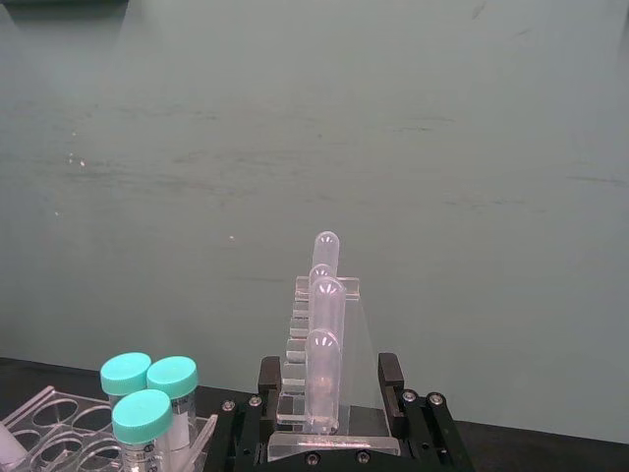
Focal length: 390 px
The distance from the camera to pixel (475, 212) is 67.7 centimeters.
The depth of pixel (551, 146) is 62.0 centimeters.
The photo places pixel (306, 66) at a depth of 65.4 centimeters.
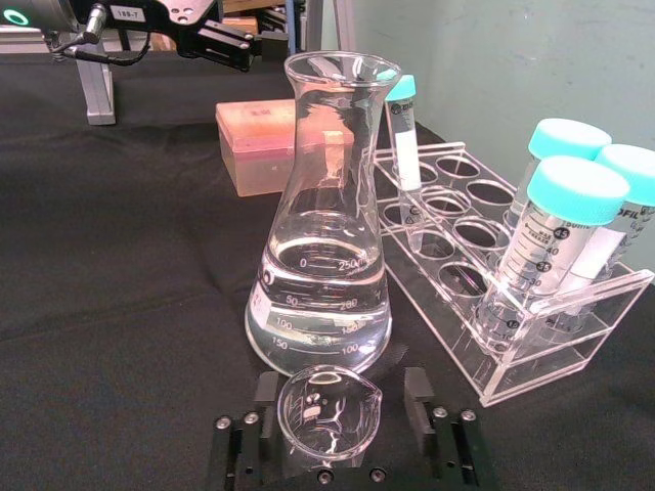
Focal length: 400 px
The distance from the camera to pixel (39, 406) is 19.5 centimeters.
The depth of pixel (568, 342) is 20.5 centimeters.
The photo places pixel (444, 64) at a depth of 97.5 centimeters.
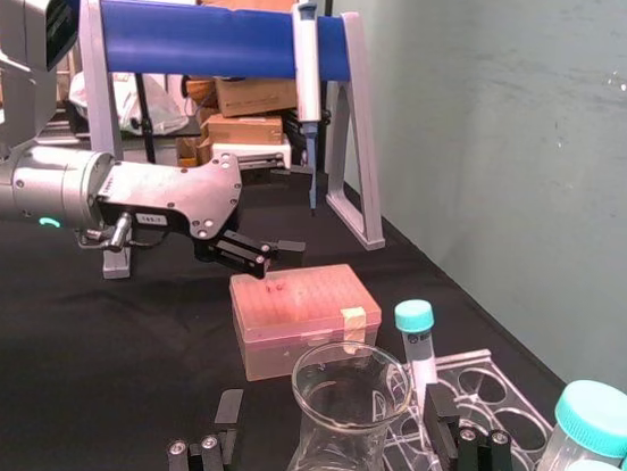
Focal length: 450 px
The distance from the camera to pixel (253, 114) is 187.0 centimeters.
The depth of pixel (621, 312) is 71.1 centimeters.
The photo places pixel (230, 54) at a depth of 47.1 centimeters.
